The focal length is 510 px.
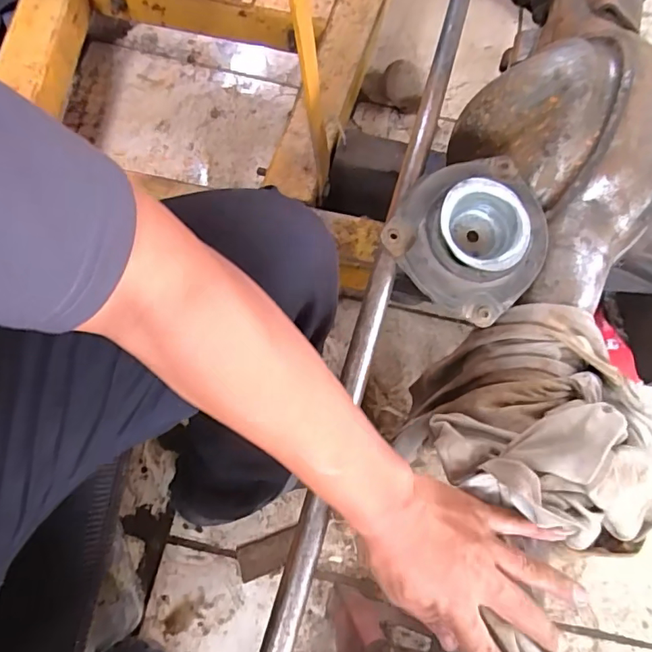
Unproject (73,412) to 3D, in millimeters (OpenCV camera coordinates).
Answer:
(-162, 56, 325)

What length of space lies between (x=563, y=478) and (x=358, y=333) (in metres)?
0.182

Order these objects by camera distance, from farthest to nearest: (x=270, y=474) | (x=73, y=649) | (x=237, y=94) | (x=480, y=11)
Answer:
(x=480, y=11), (x=237, y=94), (x=270, y=474), (x=73, y=649)

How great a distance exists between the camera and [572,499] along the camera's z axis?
0.360 m

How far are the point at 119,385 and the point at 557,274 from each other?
0.362 m

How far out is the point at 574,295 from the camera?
0.438 meters

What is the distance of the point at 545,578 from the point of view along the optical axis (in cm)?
35.7

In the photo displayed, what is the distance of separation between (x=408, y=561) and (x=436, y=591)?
0.027 metres

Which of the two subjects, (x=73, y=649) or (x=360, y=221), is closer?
(x=73, y=649)

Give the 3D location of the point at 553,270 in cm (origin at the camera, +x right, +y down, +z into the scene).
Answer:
(19.8, -4.8, 44.0)

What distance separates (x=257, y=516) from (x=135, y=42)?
2.741ft

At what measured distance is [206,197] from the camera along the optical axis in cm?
34.9

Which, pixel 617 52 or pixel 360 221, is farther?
pixel 360 221

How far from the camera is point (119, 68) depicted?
2.882ft

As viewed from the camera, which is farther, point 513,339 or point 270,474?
point 270,474

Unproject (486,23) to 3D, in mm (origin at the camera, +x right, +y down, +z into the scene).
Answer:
(345, -651, 1087)

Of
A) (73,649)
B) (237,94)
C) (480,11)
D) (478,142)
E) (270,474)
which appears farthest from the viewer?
(480,11)

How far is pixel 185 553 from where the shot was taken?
2.177 ft

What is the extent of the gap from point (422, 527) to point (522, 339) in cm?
19.1

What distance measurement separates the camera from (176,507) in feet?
2.164

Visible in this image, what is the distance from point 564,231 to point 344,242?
11.23 inches

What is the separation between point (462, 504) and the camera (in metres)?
0.365

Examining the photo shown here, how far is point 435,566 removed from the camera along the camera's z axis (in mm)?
333
